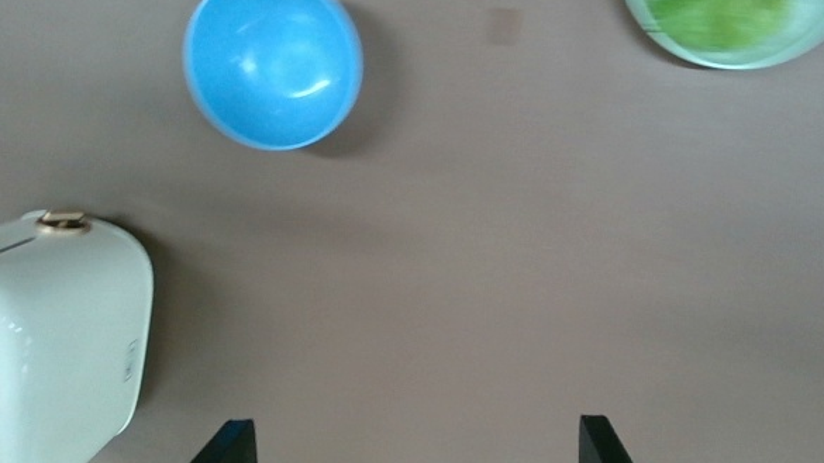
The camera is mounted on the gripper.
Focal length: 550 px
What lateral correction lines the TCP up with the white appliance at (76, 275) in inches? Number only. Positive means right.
-11.2
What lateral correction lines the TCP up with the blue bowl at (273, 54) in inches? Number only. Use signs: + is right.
-5.7
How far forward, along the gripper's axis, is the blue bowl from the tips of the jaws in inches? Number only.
12.5
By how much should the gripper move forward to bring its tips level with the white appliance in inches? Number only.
10.1
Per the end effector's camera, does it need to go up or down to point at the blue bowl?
up
